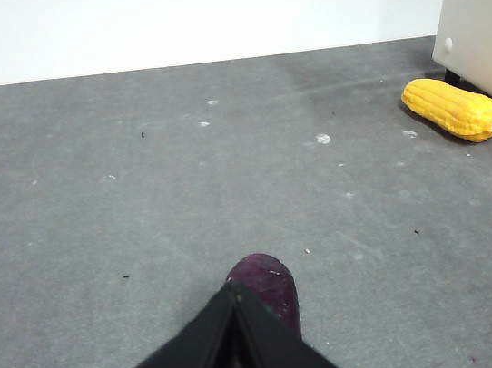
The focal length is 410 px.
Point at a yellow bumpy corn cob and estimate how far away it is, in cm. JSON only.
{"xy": [451, 107], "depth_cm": 41.7}
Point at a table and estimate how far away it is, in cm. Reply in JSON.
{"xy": [119, 195], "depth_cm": 38.5}
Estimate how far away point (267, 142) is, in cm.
45.3
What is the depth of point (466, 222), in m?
0.319
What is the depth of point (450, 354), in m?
0.228
